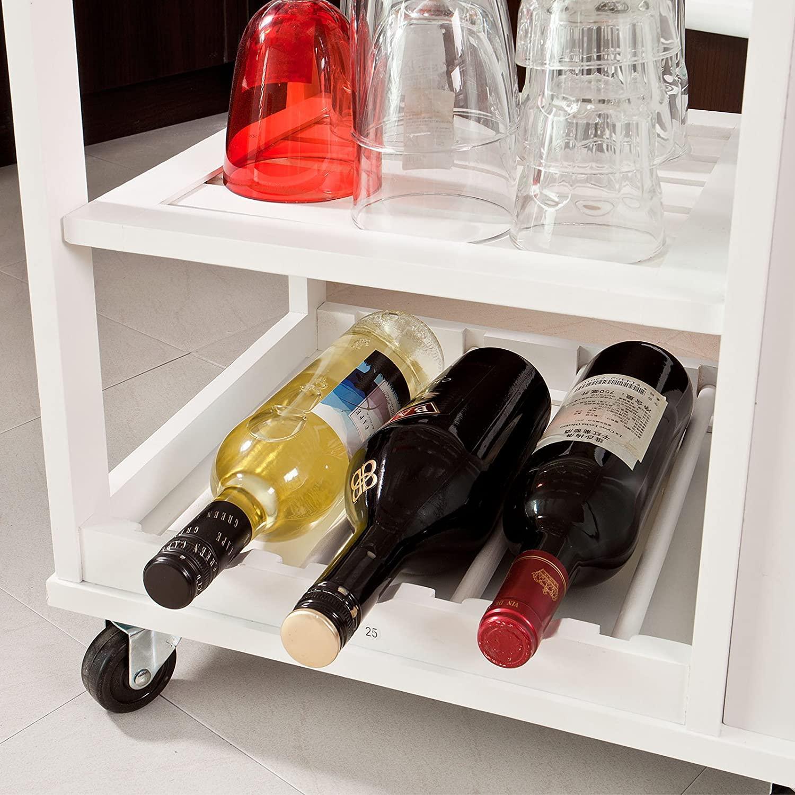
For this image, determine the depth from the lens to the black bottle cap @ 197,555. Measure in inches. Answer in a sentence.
Its depth is about 26.1 in.
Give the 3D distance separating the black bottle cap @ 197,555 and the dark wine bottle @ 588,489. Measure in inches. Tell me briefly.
Around 6.9 in, point to point.
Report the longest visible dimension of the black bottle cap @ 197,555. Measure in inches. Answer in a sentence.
I make the black bottle cap @ 197,555 about 2.1 in.
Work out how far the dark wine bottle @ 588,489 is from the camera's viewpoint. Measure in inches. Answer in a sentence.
It's roughly 28.0 in from the lens.
